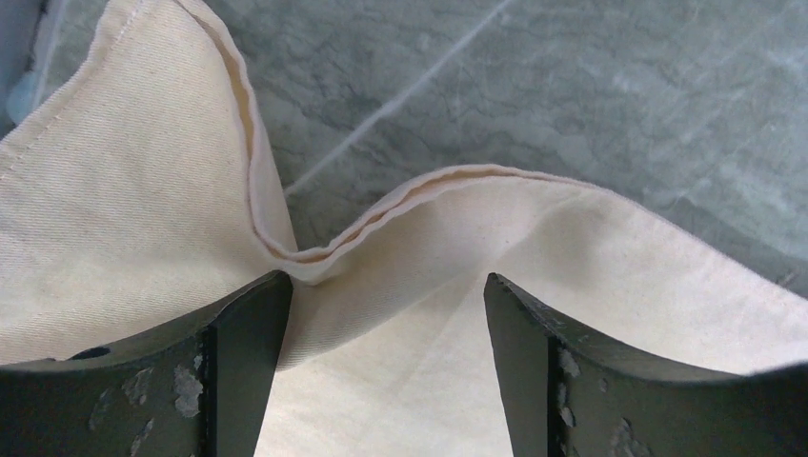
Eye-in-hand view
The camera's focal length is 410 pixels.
Need to know: does aligning with the wrap sheet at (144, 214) require a leftward move of the jaws? Answer yes or no. Yes.
What is the depth gap between the gripper fingertips and the wrap sheet, along the approach direction only, in centimetres? Just the number. 0.7
